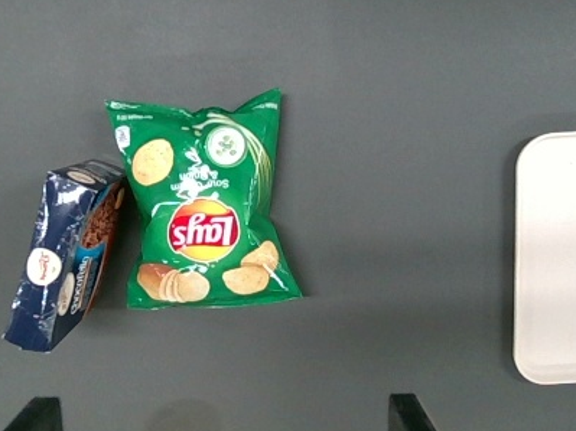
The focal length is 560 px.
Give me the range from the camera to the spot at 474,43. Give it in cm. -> The camera is 52.9 cm from the spot at 474,43.
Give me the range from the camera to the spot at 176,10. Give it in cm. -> The camera is 51.1 cm from the spot at 176,10.
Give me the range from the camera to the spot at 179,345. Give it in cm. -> The camera is 57.1 cm from the spot at 179,345.
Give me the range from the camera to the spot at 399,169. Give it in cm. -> The camera is 54.6 cm from the spot at 399,169.
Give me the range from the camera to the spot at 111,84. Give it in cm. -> The camera is 51.8 cm from the spot at 111,84.
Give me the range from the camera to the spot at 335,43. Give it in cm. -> The camera is 52.3 cm from the spot at 335,43.
